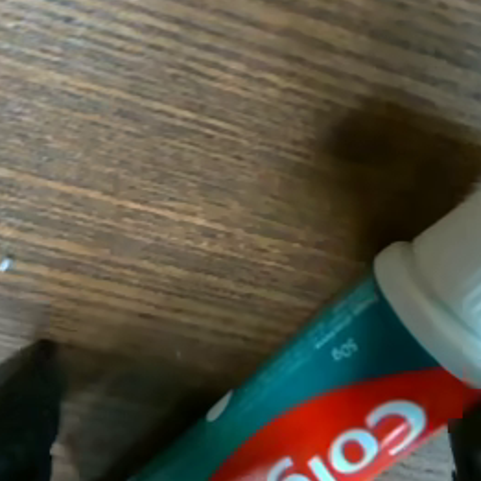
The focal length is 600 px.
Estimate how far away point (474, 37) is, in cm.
7.6
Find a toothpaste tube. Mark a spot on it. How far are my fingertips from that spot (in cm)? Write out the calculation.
Where the fingertips would meet: pixel (250, 373), depth ≈ 9.5 cm
Toothpaste tube: pixel (397, 360), depth ≈ 7.1 cm
Forward = object depth − fingertip depth = 7.1 − 9.5 = -2.4 cm
Right of the fingertips ≈ 1.8 cm
Down from the fingertips ≈ -1.0 cm
Distance = √(forward² + right² + down²) = √((-2.4)² + 1.8² + (-1.0)²) = 3.2 cm
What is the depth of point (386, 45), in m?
0.076
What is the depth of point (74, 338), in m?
0.094
